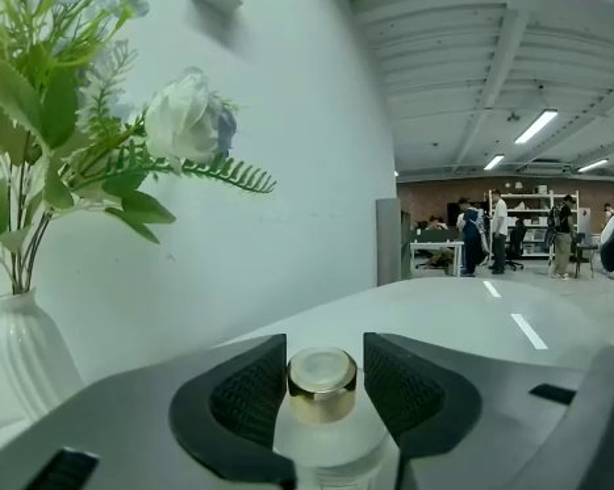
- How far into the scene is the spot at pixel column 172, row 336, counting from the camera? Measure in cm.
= 21.9
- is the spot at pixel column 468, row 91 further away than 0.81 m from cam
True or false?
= True.
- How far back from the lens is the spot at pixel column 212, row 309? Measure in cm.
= 27.2
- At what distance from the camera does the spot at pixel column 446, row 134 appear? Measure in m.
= 3.216
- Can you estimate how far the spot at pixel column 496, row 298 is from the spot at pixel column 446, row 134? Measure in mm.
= 4520
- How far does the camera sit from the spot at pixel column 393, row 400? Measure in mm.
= 66
